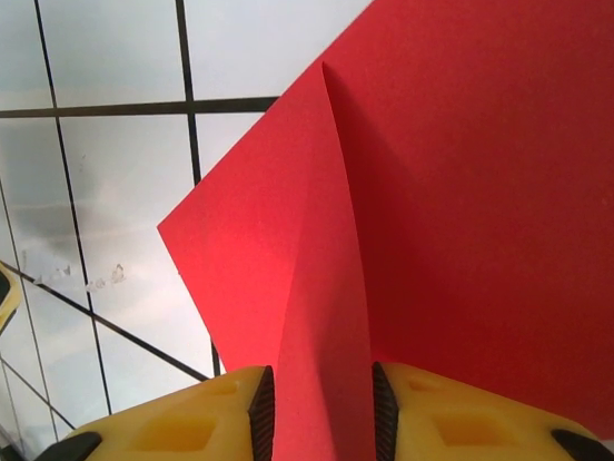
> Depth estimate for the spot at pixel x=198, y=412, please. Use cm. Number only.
7.0
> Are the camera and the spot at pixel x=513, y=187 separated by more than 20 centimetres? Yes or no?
no
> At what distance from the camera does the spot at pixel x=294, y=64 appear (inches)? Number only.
4.2
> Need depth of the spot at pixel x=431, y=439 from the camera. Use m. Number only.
0.061
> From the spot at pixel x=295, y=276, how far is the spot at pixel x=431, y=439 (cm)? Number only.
6.7
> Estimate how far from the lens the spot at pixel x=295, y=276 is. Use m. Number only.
0.123
